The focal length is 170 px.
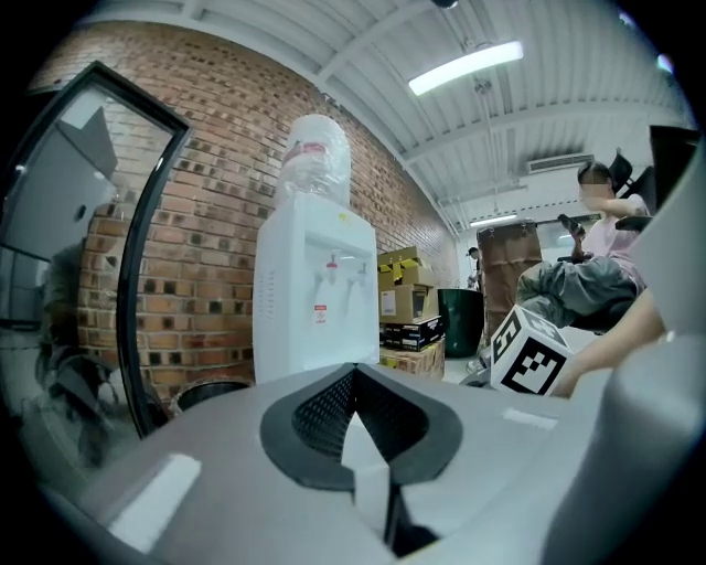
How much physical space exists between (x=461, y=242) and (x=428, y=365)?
197.14 inches

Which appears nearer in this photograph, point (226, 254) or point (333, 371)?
point (333, 371)

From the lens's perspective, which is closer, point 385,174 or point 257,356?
point 257,356

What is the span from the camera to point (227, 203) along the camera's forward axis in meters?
0.554

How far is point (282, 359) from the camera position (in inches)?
12.26

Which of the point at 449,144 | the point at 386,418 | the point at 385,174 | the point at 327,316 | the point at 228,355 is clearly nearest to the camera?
the point at 386,418

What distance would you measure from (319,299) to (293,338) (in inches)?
4.56

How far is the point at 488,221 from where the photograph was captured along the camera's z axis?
157.51 inches

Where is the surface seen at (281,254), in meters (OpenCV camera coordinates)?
(-0.157, -0.060, 0.350)

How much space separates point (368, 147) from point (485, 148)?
101.69 inches

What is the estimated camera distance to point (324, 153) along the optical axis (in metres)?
0.458

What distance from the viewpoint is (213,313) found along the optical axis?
0.494m

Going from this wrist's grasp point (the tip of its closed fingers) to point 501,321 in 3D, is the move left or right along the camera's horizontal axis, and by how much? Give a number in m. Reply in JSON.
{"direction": "right", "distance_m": 0.951}

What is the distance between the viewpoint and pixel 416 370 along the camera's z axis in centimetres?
69.2

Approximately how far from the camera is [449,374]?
1.113 metres

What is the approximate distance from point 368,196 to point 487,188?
11.925 ft

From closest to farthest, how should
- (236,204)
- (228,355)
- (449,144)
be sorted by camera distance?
(228,355) < (236,204) < (449,144)

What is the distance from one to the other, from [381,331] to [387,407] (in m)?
1.047

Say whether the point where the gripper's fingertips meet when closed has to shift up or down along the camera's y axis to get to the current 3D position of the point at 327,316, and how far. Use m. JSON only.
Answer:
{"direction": "down", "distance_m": 0.033}

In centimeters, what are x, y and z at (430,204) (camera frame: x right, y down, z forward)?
(162.5, -160.2, 310.7)

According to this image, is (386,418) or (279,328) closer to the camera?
(386,418)

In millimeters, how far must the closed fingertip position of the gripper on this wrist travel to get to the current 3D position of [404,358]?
786

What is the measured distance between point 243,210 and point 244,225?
0.071m

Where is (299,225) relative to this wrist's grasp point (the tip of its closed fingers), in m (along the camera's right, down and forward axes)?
(-0.121, -0.171, 0.223)

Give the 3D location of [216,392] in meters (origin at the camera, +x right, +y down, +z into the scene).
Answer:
(-0.467, 0.382, 0.411)

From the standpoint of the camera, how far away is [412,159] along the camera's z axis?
2299 millimetres

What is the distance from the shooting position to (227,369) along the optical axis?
1.628 feet
